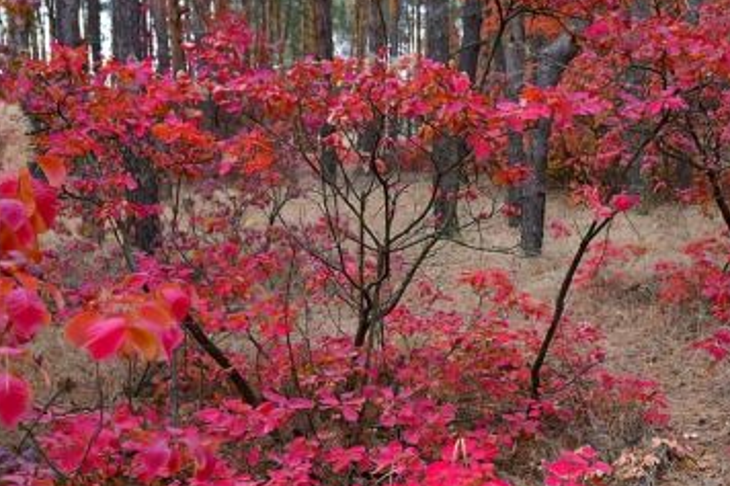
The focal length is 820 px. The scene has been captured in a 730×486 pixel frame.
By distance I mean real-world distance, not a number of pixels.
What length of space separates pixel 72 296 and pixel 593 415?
265 centimetres

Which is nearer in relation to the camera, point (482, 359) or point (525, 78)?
point (482, 359)

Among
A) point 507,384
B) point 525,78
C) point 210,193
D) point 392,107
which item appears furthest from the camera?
point 525,78

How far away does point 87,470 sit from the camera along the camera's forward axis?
10.5 ft

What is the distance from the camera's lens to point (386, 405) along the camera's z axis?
3709mm

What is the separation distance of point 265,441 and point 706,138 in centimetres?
387

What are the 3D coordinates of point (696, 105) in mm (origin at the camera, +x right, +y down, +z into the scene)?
(2518, -1045, 6022)

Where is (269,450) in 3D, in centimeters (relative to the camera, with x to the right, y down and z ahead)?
(-44, 99, 400)

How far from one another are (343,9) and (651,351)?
3358cm

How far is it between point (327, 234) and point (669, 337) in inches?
102

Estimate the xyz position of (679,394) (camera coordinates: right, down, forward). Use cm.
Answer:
(191, 92, 484)

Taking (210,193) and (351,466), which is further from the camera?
(210,193)

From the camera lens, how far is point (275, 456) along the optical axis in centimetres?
338

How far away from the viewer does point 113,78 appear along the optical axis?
4.07 meters

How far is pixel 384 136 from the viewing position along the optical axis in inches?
150

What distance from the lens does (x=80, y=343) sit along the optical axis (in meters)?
1.34

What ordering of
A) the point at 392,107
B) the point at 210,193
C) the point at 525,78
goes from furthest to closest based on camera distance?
the point at 525,78 → the point at 210,193 → the point at 392,107

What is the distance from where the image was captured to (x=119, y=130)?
3.98 meters

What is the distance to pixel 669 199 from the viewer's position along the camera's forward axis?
1029 cm

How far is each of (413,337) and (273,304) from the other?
1158mm

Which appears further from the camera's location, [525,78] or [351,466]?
[525,78]

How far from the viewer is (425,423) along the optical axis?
3635 mm

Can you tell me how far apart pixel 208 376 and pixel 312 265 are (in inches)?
42.9
